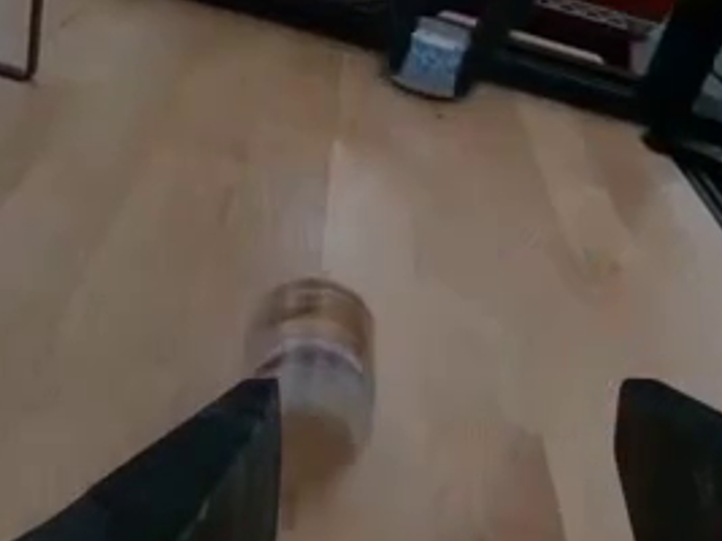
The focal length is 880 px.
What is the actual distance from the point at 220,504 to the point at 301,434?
209mm

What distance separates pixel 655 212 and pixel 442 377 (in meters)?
0.26

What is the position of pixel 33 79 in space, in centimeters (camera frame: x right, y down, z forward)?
(-16.8, -9.8, 45.2)

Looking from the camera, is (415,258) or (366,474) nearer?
(366,474)

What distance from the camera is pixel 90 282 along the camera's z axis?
0.32m

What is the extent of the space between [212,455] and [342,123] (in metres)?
0.45

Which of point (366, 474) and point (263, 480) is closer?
point (263, 480)

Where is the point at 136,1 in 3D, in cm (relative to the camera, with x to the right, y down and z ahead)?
(-15.3, -18.4, 60.0)

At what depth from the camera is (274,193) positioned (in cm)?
42.1

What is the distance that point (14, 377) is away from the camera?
27.2cm

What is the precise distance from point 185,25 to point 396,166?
199 millimetres

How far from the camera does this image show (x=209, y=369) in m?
0.30

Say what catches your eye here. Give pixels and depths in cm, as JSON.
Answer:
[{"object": "jar", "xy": [315, 353], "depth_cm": 25.2}]

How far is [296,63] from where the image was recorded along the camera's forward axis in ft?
1.91

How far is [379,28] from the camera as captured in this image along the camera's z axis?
2.090ft

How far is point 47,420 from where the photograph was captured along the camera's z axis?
26.0cm

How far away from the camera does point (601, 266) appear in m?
0.45
